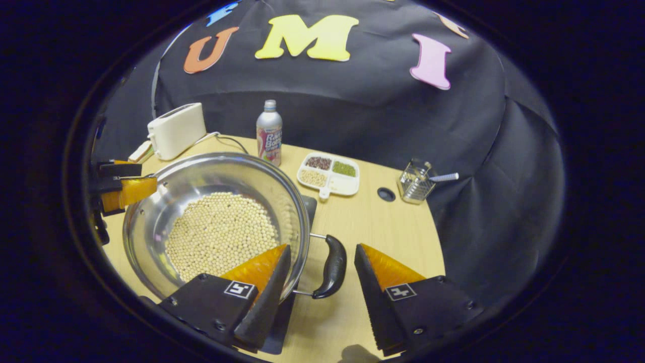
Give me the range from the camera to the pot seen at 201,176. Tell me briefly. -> Looks like 22.0 cm.
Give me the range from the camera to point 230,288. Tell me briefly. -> Looks like 6.0 cm.
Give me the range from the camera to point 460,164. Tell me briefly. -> Looks like 51.9 cm.
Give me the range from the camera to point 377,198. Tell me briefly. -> Looks like 38.9 cm.
